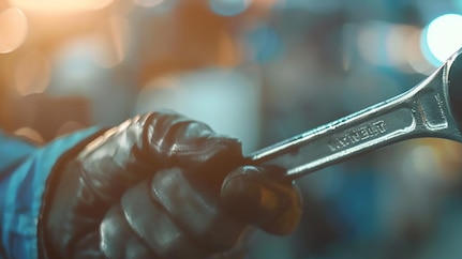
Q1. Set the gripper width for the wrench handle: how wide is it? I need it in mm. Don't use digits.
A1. twenty millimetres

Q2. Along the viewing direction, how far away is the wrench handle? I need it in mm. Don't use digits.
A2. five hundred ten millimetres

